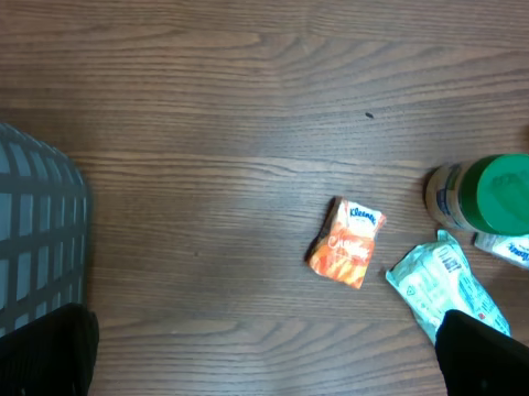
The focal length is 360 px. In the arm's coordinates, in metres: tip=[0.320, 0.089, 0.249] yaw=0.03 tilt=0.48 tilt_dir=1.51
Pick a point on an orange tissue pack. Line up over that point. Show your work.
Orange tissue pack: pixel (343, 245)
Where the gripper would land: (250, 237)
Error right in the picture ≈ 0.085 m
Error up in the picture ≈ -0.005 m
Picture right, in the arm's axes = (cos(yaw), sin(yaw)) = (cos(0.03), sin(0.03)) = (1.000, 0.030)
Picture up, in the arm's axes = (-sin(yaw), cos(yaw)) = (-0.030, 1.000)
Move = error right · picture right + error up · picture up = 0.085 · (1.000, 0.030) + (-0.005) · (-0.030, 1.000) = (0.085, -0.002) m
Target = tip + move = (0.320, 0.089) + (0.085, -0.002) = (0.405, 0.087) m
Distance to move = √(0.085² + (-0.002)²) = 0.085 m
Lined up before the move (within 0.02 m)? 0.085 ≥ 0.02, so no
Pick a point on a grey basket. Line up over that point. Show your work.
Grey basket: pixel (2, 197)
Where the gripper would land: (250, 237)
Error right in the picture ≈ -0.136 m
Error up in the picture ≈ 0.035 m
Picture right, in the arm's axes = (cos(yaw), sin(yaw)) = (cos(0.03), sin(0.03)) = (1.000, 0.030)
Picture up, in the arm's axes = (-sin(yaw), cos(yaw)) = (-0.030, 1.000)
Move = error right · picture right + error up · picture up = -0.136 · (1.000, 0.030) + 0.035 · (-0.030, 1.000) = (-0.137, 0.031) m
Target = tip + move = (0.320, 0.089) + (-0.137, 0.031) = (0.183, 0.120) m
Distance to move = √((-0.137)² + 0.031²) = 0.140 m
Lined up before the move (within 0.02 m)? 0.140 ≥ 0.02, so no
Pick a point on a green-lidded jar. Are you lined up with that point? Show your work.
Green-lidded jar: pixel (492, 193)
Where the gripper would land: (250, 237)
Error right in the picture ≈ 0.187 m
Error up in the picture ≈ 0.043 m
Picture right, in the arm's axes = (cos(yaw), sin(yaw)) = (cos(0.03), sin(0.03)) = (1.000, 0.030)
Picture up, in the arm's axes = (-sin(yaw), cos(yaw)) = (-0.030, 1.000)
Move = error right · picture right + error up · picture up = 0.187 · (1.000, 0.030) + 0.043 · (-0.030, 1.000) = (0.186, 0.049) m
Target = tip + move = (0.320, 0.089) + (0.186, 0.049) = (0.506, 0.138) m
Distance to move = √(0.186² + 0.049²) = 0.192 m
Lined up (within 0.02 m)? 0.192 ≥ 0.02, so no
